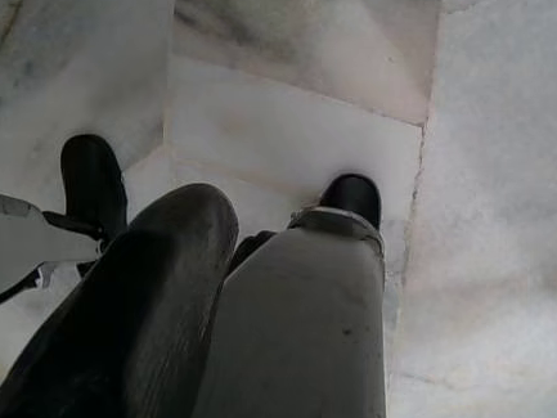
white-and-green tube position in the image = not in the image
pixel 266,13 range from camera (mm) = 578
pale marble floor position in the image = 297,12
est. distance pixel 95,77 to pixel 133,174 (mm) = 122
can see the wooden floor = no
